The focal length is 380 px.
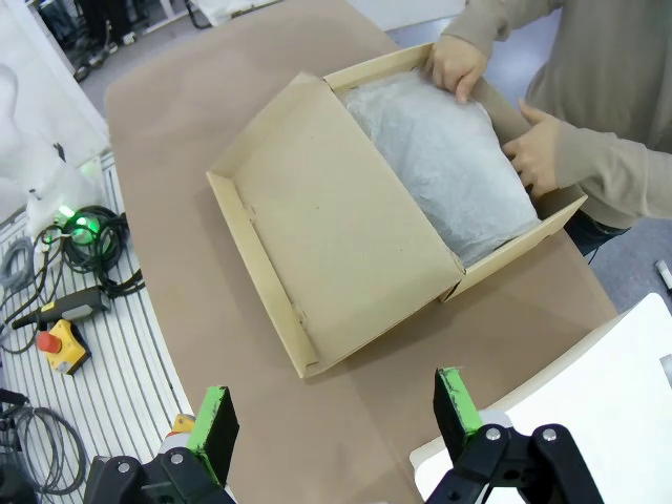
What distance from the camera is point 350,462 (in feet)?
1.36

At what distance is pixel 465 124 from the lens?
431 millimetres

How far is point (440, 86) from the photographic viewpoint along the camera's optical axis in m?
0.47

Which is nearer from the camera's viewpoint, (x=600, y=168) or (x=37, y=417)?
(x=600, y=168)

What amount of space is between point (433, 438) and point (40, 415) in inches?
27.94

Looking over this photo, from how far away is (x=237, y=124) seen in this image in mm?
641

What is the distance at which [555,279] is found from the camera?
428mm

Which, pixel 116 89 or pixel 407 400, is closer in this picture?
pixel 407 400

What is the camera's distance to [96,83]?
198.1 centimetres

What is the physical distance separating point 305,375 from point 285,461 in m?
0.12

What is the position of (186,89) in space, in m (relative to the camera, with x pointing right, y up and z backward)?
(-0.305, 0.371, -0.720)

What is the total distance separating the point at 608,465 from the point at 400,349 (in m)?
0.28

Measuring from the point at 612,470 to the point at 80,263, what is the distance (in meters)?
0.86

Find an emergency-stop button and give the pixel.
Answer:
(58,344)

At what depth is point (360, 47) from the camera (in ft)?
2.11

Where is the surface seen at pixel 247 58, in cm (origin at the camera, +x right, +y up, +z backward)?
(-17.2, 42.7, -70.5)

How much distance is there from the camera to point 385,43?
63.8 centimetres

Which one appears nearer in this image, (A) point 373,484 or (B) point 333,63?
(A) point 373,484
